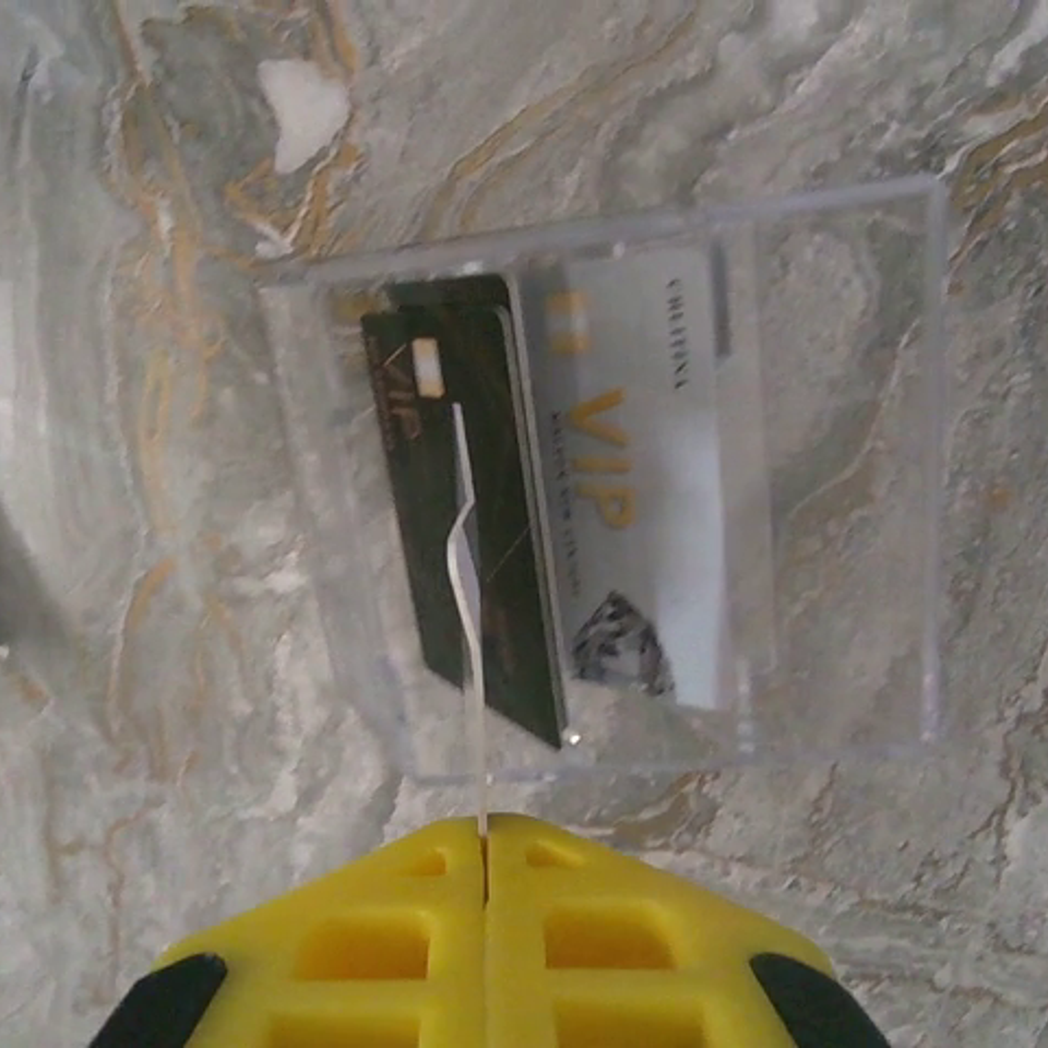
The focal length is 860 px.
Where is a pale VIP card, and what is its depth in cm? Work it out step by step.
Pixel: (618, 328)
Opposite edges: (612, 258), (641, 689)
Size in the image = √((641 − 612)² + (689 − 258)²) = 432 px
True size ≈ 8.4 cm
Distance = focal length × true size / size in the image = 860 × 8.4 / 432 = 16.7 cm
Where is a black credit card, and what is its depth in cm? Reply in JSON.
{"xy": [437, 359], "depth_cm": 16.1}
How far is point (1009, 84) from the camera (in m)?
0.18
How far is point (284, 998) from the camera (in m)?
0.06
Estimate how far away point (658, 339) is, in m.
0.15
